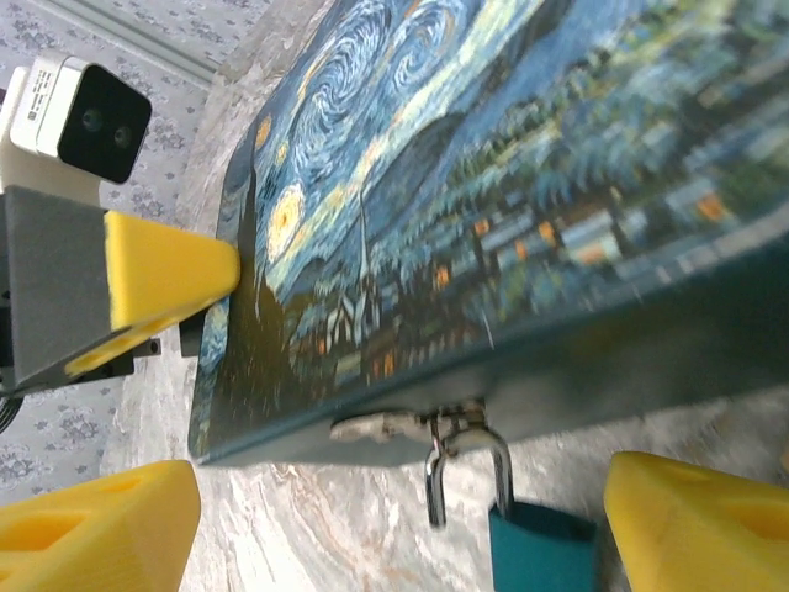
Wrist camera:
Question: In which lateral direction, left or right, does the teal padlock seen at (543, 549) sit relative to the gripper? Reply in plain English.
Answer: Measured against the claw, the teal padlock seen at (543, 549) lies right.

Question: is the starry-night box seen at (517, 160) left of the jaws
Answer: No

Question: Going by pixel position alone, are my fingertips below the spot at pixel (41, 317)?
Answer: Yes.

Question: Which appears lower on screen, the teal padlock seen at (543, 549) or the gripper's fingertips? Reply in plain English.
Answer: The teal padlock seen at (543, 549) is lower in the frame.

